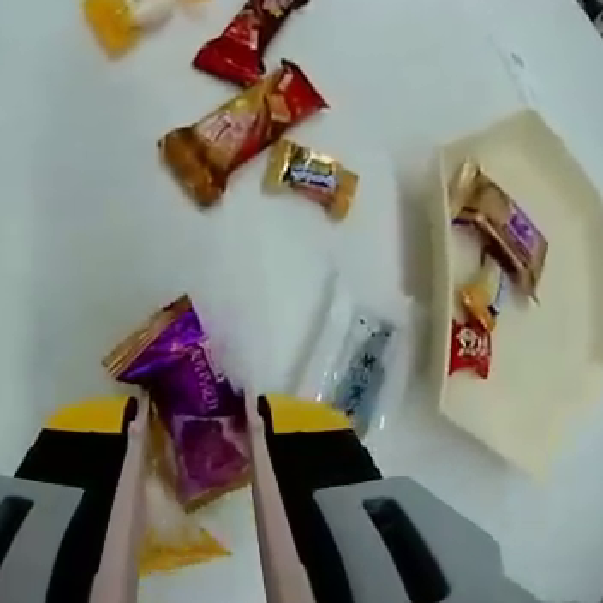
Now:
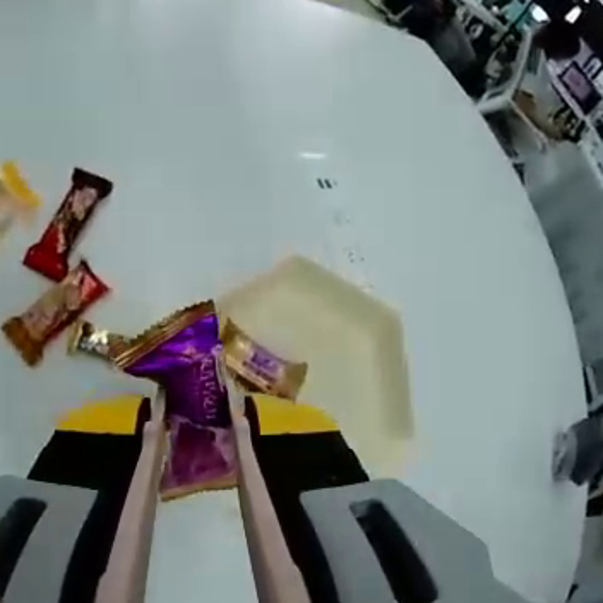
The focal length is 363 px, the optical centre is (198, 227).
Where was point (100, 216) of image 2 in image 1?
[296, 26]
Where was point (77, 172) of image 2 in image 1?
out of view
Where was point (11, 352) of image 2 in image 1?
[167, 182]
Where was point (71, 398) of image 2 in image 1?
[267, 262]
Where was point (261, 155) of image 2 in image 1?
[454, 11]
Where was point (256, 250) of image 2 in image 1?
[475, 102]
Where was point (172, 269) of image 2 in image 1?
[395, 99]
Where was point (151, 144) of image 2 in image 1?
out of view
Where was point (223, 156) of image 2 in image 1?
[419, 2]
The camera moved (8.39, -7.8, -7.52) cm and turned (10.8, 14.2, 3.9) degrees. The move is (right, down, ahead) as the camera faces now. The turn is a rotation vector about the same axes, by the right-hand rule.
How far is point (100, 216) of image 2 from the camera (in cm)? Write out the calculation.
Same point in image 1: (296, 26)
Lens distortion: too large to triangulate
Depth ≈ 29.7 cm
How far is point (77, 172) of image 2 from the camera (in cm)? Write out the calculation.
Same point in image 1: out of view, so can't triangulate
Depth ≈ 29.7 cm
